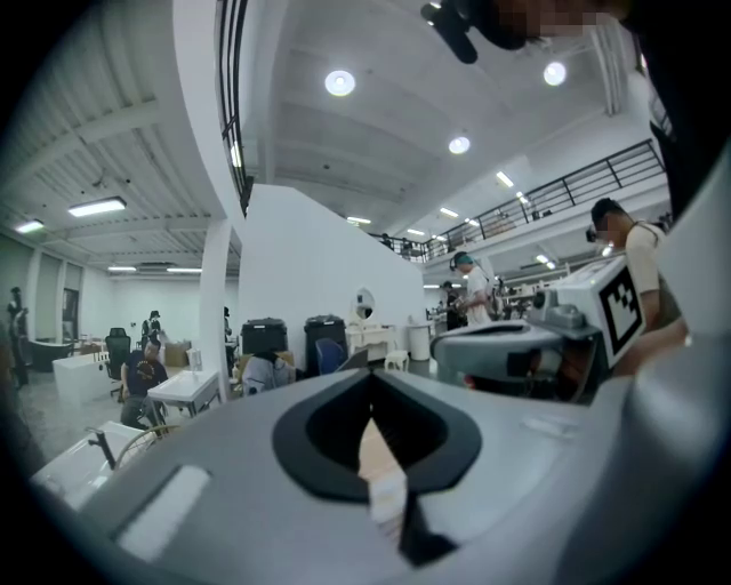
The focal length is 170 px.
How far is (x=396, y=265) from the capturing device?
394.3 centimetres

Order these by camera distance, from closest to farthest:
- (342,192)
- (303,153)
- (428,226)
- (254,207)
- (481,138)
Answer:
(254,207)
(481,138)
(303,153)
(342,192)
(428,226)

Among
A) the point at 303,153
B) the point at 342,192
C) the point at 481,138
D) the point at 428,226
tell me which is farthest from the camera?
the point at 428,226

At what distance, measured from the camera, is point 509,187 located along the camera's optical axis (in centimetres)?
494.9

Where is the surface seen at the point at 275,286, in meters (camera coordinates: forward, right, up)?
(2.643, -1.493, -0.059)

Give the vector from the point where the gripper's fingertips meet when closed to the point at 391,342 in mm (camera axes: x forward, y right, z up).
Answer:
(2961, 460, -1058)

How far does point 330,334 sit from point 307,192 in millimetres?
5998

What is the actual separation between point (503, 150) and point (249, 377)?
20.244 ft

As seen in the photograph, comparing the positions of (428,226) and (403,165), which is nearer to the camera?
(403,165)

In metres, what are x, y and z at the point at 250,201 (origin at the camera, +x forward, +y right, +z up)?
(2.671, -2.153, 1.514)

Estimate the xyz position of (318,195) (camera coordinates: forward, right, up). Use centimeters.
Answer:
(632.3, -192.5, 348.6)

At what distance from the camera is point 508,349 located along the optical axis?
0.331 ft

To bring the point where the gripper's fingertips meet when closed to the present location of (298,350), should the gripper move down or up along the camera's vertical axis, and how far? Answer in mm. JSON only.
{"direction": "down", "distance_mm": 1055}

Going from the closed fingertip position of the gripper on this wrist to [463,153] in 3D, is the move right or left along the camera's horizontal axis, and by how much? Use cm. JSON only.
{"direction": "right", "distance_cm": 278.0}

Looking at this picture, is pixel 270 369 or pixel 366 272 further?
pixel 366 272

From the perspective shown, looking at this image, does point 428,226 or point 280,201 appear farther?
point 428,226

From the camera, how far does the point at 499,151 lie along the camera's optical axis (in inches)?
117.02

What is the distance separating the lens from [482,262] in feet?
13.807

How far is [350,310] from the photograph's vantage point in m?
3.184

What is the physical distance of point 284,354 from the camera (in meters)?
1.794

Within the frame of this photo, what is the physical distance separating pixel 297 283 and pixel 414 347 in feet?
8.408

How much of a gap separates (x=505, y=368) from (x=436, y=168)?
652.6 cm

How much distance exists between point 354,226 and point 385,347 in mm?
2562

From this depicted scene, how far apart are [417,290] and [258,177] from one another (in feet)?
18.375

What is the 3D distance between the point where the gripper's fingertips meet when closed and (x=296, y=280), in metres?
2.968

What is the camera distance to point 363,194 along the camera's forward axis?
6488 millimetres

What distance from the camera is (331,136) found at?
3.869 metres
